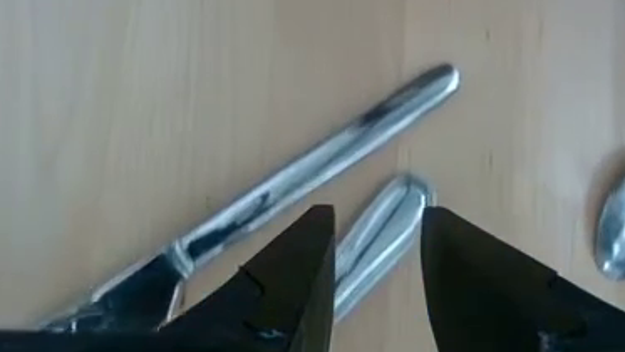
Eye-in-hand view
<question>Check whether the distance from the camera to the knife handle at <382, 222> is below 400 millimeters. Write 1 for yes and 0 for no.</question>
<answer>1</answer>
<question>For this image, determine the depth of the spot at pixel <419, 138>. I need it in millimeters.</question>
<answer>189 millimeters</answer>
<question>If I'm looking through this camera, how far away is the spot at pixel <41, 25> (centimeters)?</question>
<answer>15.6 centimeters</answer>
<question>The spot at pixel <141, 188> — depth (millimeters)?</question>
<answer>161 millimeters</answer>
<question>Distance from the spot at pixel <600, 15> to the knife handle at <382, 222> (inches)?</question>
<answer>5.1 inches</answer>
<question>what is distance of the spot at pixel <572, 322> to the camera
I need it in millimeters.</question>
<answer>63 millimeters</answer>
